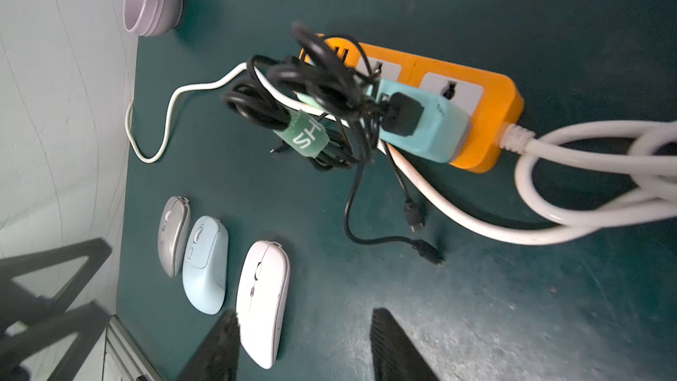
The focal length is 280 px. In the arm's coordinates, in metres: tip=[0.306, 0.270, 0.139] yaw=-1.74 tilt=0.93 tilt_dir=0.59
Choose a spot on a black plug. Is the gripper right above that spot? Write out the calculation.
Black plug: at (426, 249)
Going straight down, the gripper lands at: (433, 271)
Gap right in the image ≈ 0.000 m
Gap up in the image ≈ 0.014 m
Image right, in the arm's axes = (cos(yaw), sin(yaw)) = (cos(-1.74), sin(-1.74)) = (-0.168, -0.986)
Image up, in the arm's axes = (-sin(yaw), cos(yaw)) = (0.986, -0.168)
Move = gap right × image right + gap up × image up = 0.000 × (-0.168, -0.986) + 0.014 × (0.986, -0.168) = (0.014, -0.002) m
Target = tip + move = (0.306, 0.270) + (0.014, -0.002) = (0.320, 0.268) m
Length of the move = √(0.014² + (-0.002)²) = 0.014 m
Lined up (within 0.02 m)? 0.014 < 0.02, so yes
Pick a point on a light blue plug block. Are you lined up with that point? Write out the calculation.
Light blue plug block: at (434, 142)
Going straight down, the gripper lands at: (433, 271)
Gap right in the image ≈ 0.029 m
Gap up in the image ≈ 0.065 m
Image right, in the arm's axes = (cos(yaw), sin(yaw)) = (cos(-1.74), sin(-1.74)) = (-0.168, -0.986)
Image up, in the arm's axes = (-sin(yaw), cos(yaw)) = (0.986, -0.168)
Move = gap right × image right + gap up × image up = 0.029 × (-0.168, -0.986) + 0.065 × (0.986, -0.168) = (0.059, -0.040) m
Target = tip + move = (0.306, 0.270) + (0.059, -0.040) = (0.365, 0.230) m
Length of the move = √(0.059² + (-0.040)²) = 0.071 m
Lined up (within 0.02 m)? 0.071 ≥ 0.02, so no
